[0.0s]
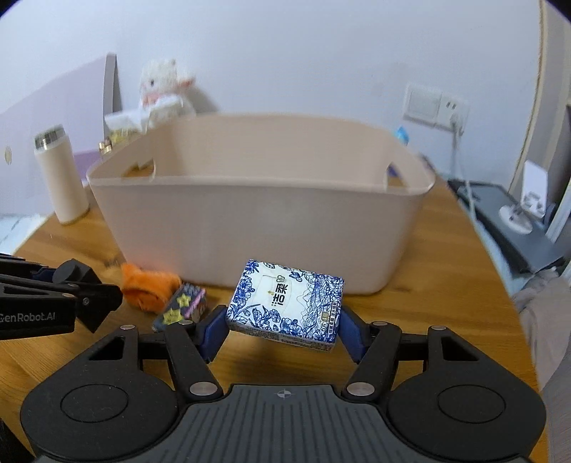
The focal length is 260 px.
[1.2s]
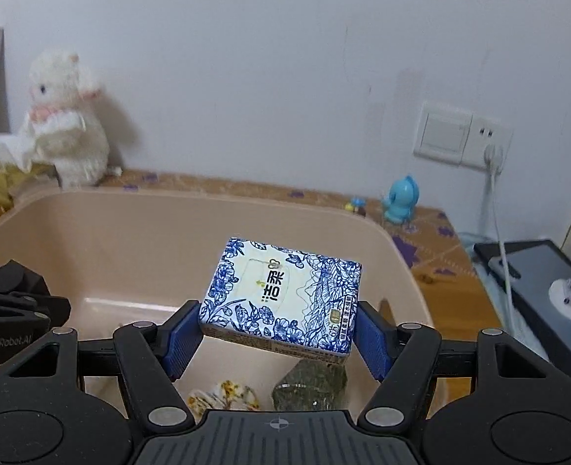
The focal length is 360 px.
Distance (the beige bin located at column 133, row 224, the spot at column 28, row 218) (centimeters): 9.5
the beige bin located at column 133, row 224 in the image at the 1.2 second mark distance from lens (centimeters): 29.7
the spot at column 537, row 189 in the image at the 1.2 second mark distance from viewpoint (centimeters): 57.8
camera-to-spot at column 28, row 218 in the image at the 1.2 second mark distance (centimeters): 25.5
